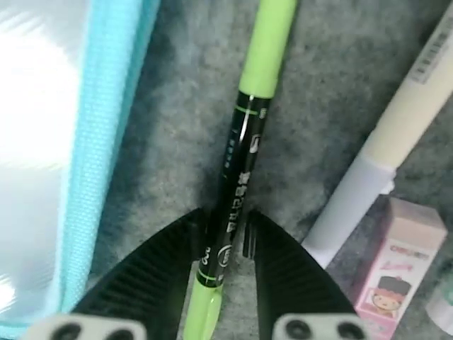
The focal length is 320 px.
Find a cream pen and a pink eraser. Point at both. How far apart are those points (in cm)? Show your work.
Cream pen: at (397, 134), depth ≈ 8.8 cm
Pink eraser: at (392, 272), depth ≈ 10.6 cm
Offset in the image plane ≈ 4.4 cm
Depth offset = 10.6 - 8.8 = 1.8 cm
Distance = √(offset in the image plane² + depth offset²) = √(4.4² + 1.8²) = 4.8 cm
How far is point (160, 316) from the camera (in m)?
0.082
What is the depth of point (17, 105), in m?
0.099
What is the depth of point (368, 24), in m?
0.087
